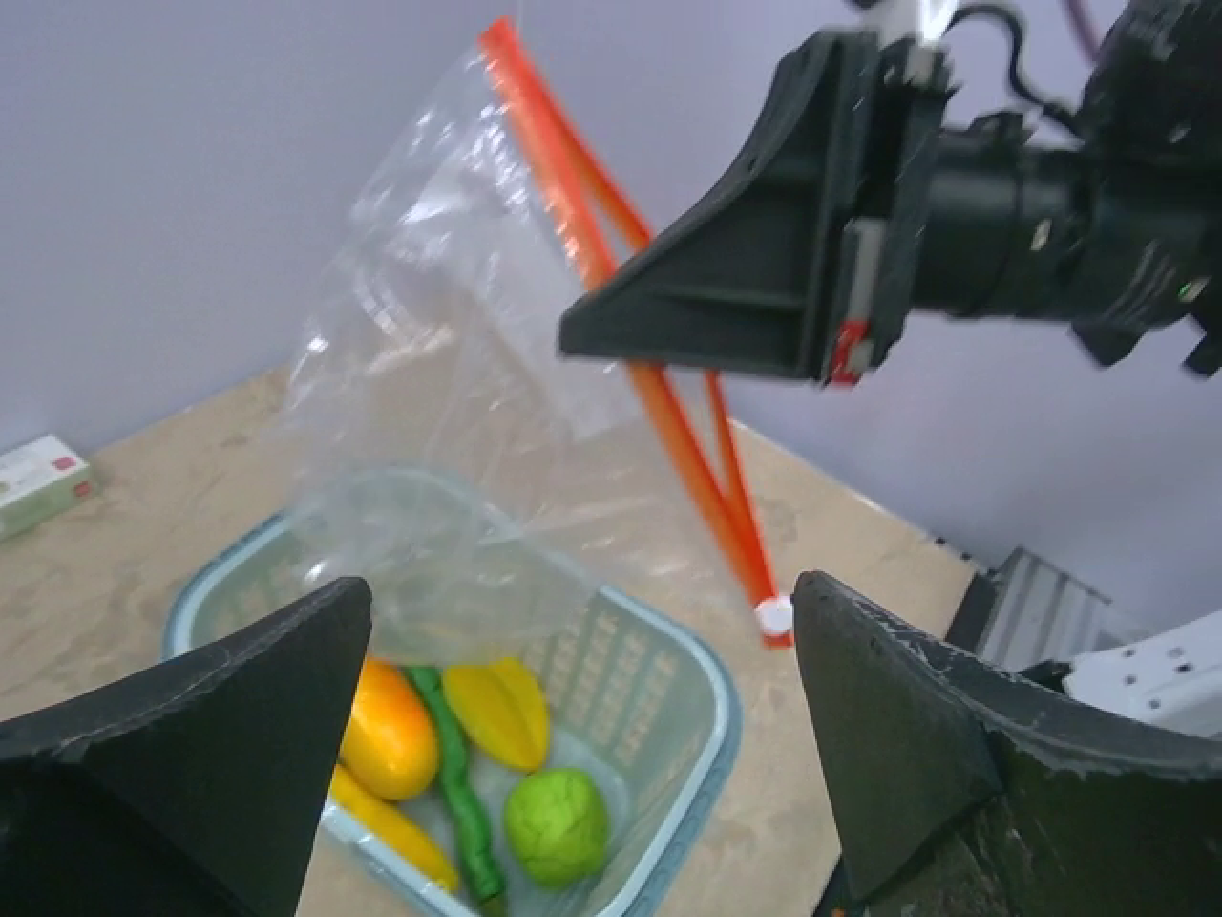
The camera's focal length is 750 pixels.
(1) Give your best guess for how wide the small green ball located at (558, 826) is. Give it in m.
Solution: Around 0.063 m across.
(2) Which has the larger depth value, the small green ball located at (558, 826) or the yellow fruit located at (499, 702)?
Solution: It's the yellow fruit.
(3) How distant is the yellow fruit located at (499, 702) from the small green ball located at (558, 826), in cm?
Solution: They're about 9.9 cm apart.
